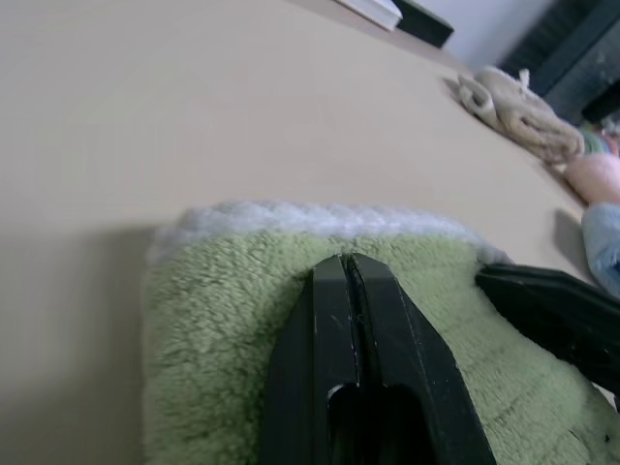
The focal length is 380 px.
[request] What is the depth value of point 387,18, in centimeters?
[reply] 53.7 cm, roughly.
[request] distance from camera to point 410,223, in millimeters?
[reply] Around 135 mm.
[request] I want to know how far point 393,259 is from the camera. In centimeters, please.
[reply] Looks like 12.0 cm.
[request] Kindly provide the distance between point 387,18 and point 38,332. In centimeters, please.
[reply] It's about 58.9 cm.
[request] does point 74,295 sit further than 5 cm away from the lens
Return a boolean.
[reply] true
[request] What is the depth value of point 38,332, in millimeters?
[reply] Around 75 mm.
